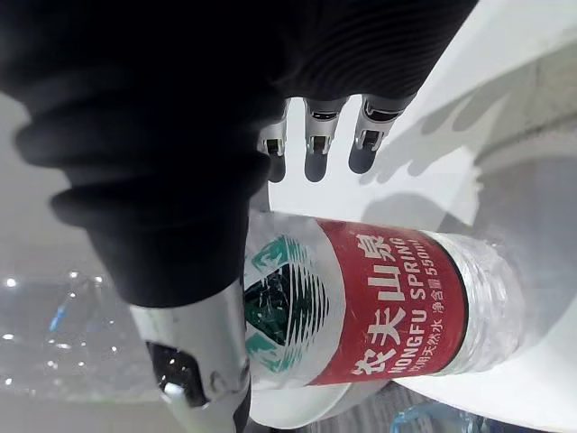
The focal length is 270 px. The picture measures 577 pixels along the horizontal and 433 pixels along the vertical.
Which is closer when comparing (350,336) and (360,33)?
(360,33)

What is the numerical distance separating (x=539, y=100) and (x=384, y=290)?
103mm

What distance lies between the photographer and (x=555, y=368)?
11.2cm

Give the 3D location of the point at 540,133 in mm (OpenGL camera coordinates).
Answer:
(107, 38, -111)

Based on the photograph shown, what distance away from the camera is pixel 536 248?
11.6cm

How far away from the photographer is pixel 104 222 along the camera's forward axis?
0.05 metres

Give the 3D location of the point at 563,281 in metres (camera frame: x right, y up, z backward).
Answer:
(0.114, -0.023, -0.108)

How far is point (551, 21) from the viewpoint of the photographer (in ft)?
0.33

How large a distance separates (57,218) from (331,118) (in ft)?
0.34

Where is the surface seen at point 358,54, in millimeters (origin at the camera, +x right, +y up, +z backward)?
(18, 39, -63)

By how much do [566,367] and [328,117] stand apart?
0.14 metres

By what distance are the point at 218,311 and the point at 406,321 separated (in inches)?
2.71

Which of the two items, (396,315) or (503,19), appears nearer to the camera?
(396,315)

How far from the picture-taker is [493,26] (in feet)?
0.39

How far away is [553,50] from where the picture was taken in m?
0.10

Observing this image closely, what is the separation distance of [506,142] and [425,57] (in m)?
0.09

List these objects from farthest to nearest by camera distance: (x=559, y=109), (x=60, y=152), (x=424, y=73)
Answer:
(x=559, y=109), (x=424, y=73), (x=60, y=152)

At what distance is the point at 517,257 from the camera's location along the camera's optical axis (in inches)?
4.82

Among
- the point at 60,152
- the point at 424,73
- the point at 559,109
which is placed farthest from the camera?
the point at 559,109

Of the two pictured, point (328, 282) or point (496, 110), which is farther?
point (496, 110)

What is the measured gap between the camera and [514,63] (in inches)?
4.55

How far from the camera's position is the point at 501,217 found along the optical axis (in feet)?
0.42

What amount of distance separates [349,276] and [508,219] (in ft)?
0.29
